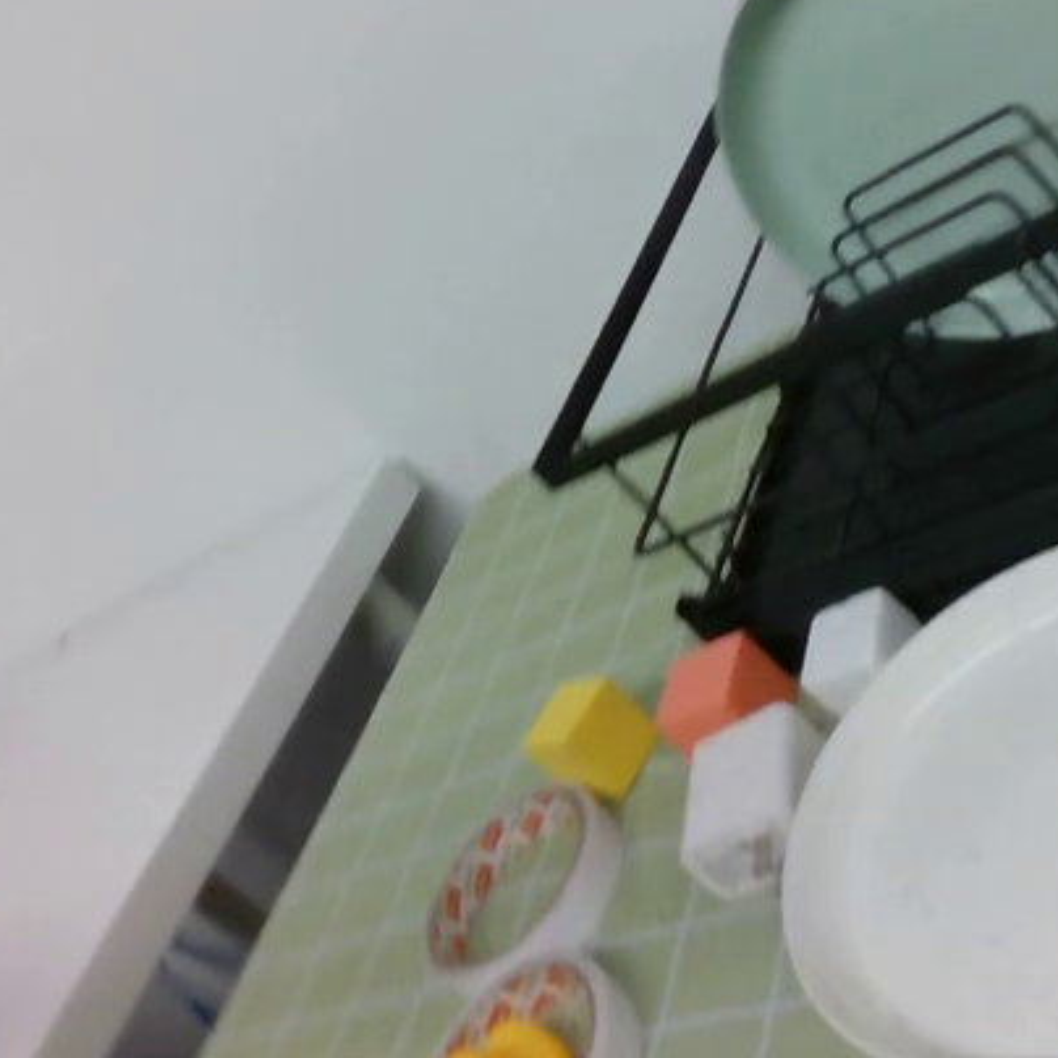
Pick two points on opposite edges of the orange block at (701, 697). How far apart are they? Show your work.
Actual span ≈ 4.7 cm
Opposite edges: (658, 721), (771, 660)
Span in the image = √((771 - 658)² + (721 - 660)²) = 128 px
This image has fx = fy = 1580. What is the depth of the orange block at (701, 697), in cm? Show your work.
Depth = focal length × actual span / span in the image = 1580 × 4.7 / 128 = 58.0 cm
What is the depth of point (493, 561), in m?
0.801
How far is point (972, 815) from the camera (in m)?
0.466
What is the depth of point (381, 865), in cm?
67.9
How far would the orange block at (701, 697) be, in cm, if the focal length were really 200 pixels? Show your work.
Depth = focal length × actual span / span in the image = 200 × 4.7 / 128 = 7.3 cm
